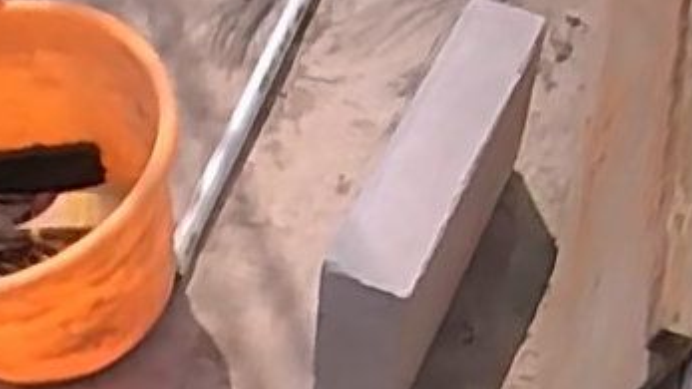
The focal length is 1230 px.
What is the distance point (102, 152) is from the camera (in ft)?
3.581

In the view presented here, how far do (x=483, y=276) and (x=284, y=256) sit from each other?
0.185 meters

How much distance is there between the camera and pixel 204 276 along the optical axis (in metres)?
1.122

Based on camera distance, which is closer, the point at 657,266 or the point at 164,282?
the point at 657,266

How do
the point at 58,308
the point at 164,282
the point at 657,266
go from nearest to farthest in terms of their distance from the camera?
the point at 657,266 < the point at 58,308 < the point at 164,282

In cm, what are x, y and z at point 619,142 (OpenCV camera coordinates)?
(25.7, -4.9, 114.2)

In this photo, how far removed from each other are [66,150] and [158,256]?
16.9 centimetres

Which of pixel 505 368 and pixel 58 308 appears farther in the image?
pixel 505 368

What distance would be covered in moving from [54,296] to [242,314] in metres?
0.234

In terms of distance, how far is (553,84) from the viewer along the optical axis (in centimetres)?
126.5

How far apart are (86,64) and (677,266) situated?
53.4cm

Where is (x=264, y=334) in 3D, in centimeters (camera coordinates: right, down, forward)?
(-7.1, 12.2, 108.5)

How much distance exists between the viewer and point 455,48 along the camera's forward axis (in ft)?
3.540

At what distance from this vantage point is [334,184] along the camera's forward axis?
47.10 inches

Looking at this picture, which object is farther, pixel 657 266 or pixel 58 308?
pixel 58 308

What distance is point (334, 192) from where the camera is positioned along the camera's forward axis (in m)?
1.193

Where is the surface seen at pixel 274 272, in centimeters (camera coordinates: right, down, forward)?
(-6.5, 7.1, 112.8)

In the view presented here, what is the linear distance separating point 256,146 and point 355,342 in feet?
1.138

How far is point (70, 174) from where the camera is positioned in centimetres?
110.1

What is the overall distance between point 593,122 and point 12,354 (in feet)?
1.889

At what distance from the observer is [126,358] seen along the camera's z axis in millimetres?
1072

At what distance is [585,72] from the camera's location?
1262 millimetres

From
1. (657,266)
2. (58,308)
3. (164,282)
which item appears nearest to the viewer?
(657,266)
